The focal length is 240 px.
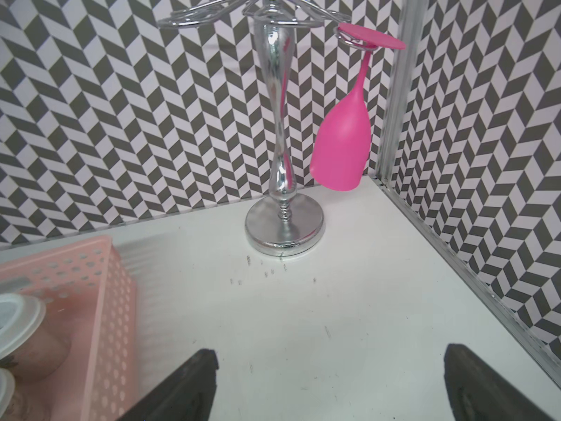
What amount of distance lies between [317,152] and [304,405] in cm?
28.7

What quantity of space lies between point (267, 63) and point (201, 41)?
150mm

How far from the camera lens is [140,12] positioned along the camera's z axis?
1.149 feet

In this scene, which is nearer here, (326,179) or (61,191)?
(326,179)

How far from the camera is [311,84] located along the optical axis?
1.432 feet

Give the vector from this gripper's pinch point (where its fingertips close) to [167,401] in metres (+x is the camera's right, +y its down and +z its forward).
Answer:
(-0.050, -0.005, -0.022)

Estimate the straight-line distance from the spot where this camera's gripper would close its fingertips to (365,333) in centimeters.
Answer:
24.2

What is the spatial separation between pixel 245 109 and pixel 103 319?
13.56 inches

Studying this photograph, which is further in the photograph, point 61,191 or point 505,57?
point 61,191

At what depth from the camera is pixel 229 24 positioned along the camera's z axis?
37.2cm

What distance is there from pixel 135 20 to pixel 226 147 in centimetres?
19.1

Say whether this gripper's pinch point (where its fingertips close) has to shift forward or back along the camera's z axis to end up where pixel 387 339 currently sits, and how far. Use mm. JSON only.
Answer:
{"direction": "forward", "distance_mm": 190}

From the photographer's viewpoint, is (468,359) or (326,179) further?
(326,179)

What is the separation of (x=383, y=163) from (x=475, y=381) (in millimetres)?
577

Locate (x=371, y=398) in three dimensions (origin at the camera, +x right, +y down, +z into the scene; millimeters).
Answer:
(100, 192, 238)

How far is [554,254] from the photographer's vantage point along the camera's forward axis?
0.262 metres

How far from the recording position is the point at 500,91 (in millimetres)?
300

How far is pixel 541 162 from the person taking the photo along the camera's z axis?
262mm

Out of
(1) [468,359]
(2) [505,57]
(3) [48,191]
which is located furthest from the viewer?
(3) [48,191]

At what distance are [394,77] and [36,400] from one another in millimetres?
687

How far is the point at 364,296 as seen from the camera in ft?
1.079

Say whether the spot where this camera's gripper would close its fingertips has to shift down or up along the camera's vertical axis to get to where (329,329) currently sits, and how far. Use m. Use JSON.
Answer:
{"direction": "down", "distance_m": 0.092}

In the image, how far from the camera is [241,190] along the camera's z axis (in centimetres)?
52.6

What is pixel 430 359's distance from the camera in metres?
0.258

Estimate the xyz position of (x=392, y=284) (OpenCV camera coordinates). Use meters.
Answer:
(0.174, 0.107, 0.339)

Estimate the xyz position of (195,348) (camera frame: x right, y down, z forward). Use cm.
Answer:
(-10.1, 15.9, 30.0)

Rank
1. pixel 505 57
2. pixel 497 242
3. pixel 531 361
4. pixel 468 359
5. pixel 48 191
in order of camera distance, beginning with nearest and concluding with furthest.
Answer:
pixel 468 359 < pixel 531 361 < pixel 505 57 < pixel 497 242 < pixel 48 191
